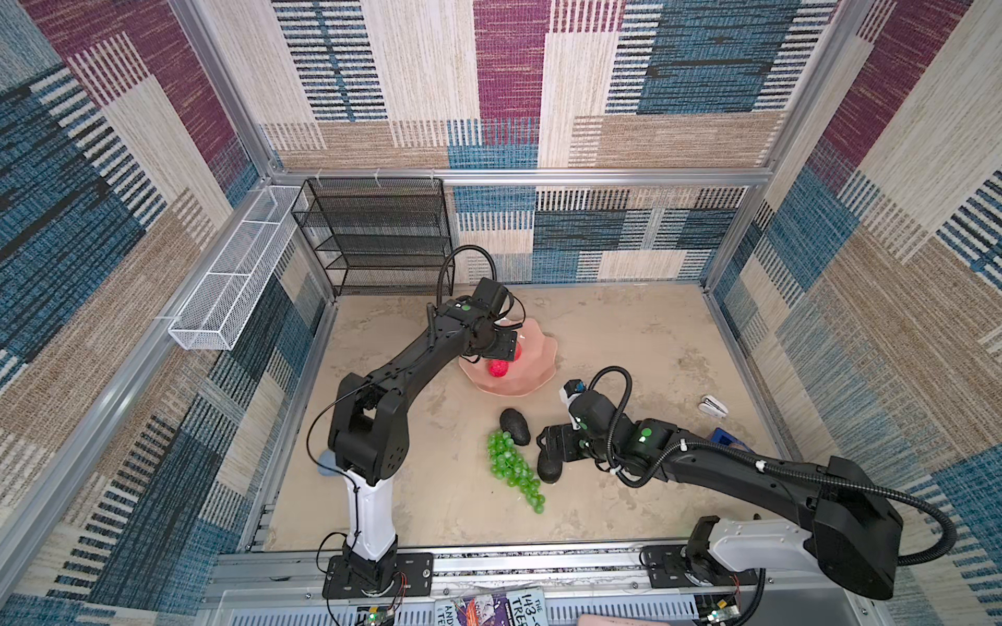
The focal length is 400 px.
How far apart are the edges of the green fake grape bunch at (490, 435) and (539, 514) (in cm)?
18.9
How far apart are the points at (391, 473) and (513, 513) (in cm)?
37.2
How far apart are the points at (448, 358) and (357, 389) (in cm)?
16.0
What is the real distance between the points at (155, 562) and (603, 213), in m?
1.172
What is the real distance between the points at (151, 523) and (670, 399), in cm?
105.3
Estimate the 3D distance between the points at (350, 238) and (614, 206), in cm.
74.2
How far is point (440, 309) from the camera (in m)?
0.667
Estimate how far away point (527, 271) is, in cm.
122.9
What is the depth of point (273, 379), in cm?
97.1
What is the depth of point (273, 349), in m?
0.975
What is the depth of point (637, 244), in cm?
117.4
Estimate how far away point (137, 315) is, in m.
0.616
